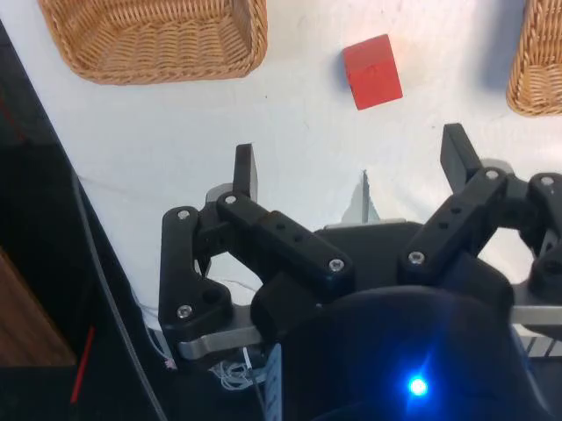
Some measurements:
width of the cube?
Answer: roughly 4.8 cm
